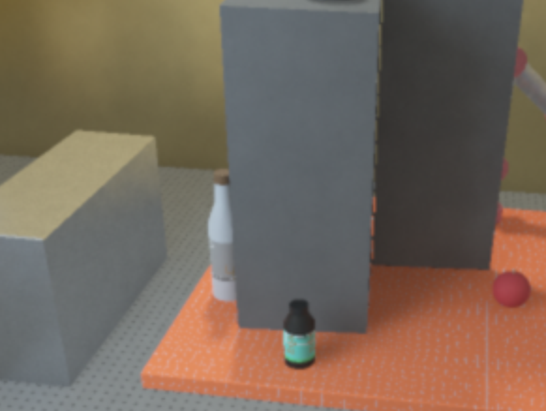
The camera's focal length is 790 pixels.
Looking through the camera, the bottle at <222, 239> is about 1.37 metres away.
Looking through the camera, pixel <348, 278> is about 1.27 metres away.
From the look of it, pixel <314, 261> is 1.27 metres from the camera.
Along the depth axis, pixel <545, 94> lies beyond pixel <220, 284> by 0.25 metres.
